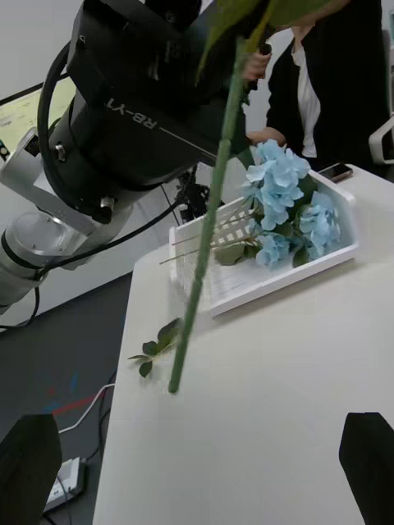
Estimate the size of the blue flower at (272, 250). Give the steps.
Real size ≈ 6.6 cm
Edge pixels: (272, 234), (272, 265)
Size in pixels = 265 − 234 = 31 px
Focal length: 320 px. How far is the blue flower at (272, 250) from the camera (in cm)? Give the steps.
Depth = focal length × real size / size in pixels = 320 × 6.6 / 31 = 68.1 cm
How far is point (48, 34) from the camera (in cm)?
179.2
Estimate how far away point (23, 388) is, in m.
2.12
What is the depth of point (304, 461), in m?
0.38
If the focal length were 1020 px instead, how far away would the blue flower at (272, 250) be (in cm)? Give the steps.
Depth = focal length × real size / size in pixels = 1020 × 6.6 / 31 = 217.2 cm
